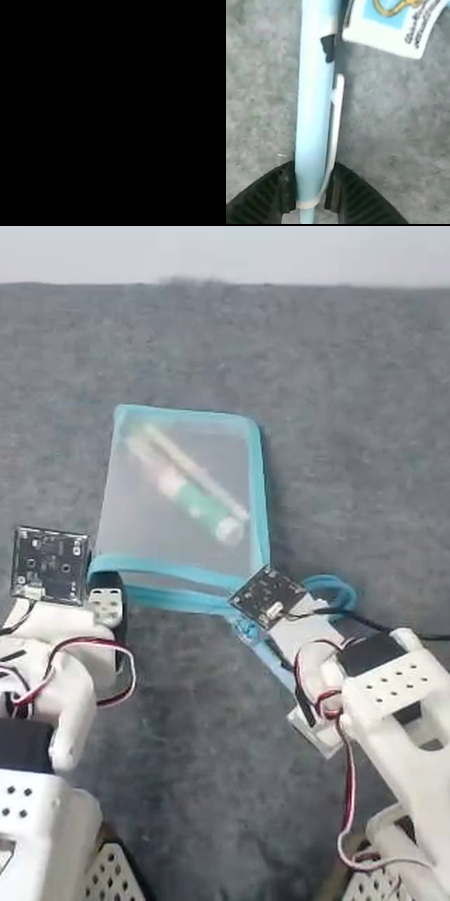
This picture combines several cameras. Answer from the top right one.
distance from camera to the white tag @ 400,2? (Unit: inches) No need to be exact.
Roughly 4in from the viewpoint.
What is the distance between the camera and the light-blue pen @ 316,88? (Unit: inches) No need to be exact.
Close to 4in.
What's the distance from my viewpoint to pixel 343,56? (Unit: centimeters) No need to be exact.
Somewhere near 11cm.
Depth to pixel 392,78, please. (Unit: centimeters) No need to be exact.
It's about 11cm away.
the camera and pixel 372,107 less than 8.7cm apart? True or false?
False.
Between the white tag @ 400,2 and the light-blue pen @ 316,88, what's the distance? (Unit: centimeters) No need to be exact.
approx 4cm
